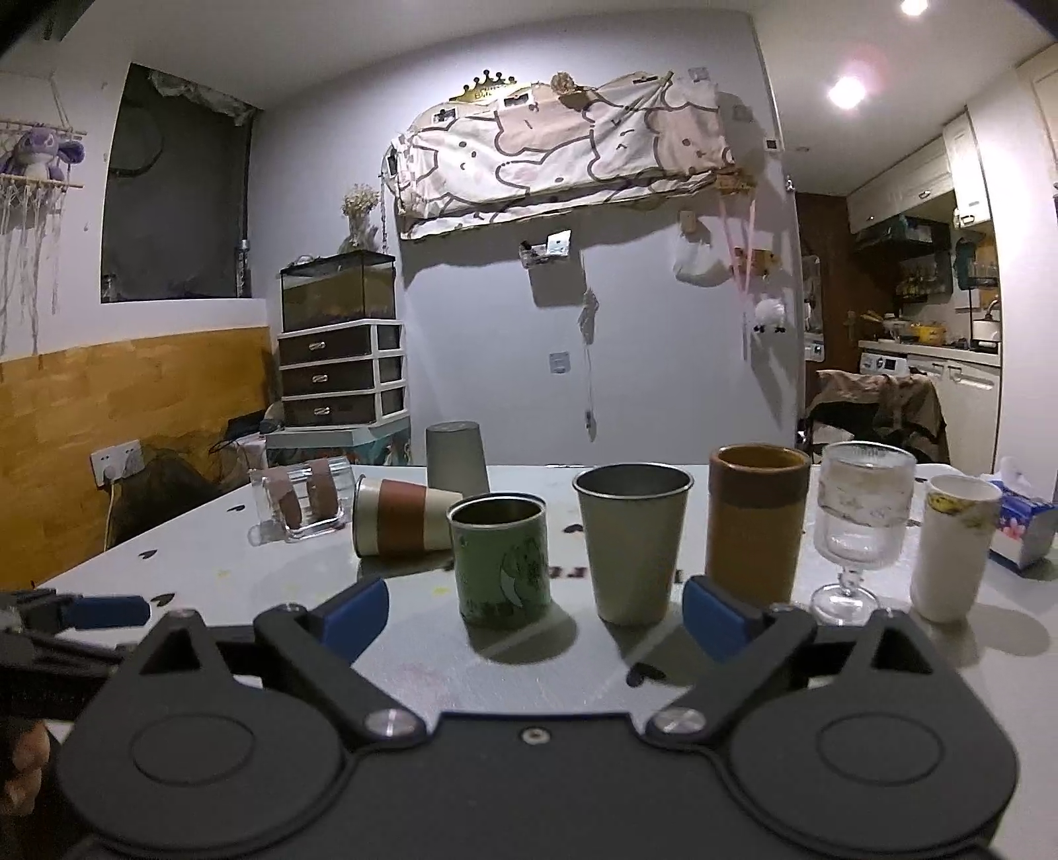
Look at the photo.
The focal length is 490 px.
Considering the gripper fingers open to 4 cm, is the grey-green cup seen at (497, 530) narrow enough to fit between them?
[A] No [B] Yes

[A] No

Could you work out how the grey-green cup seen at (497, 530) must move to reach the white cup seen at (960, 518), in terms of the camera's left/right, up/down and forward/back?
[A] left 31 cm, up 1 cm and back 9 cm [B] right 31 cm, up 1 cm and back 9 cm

[B] right 31 cm, up 1 cm and back 9 cm

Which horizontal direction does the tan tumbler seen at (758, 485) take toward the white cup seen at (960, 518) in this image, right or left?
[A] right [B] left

[A] right

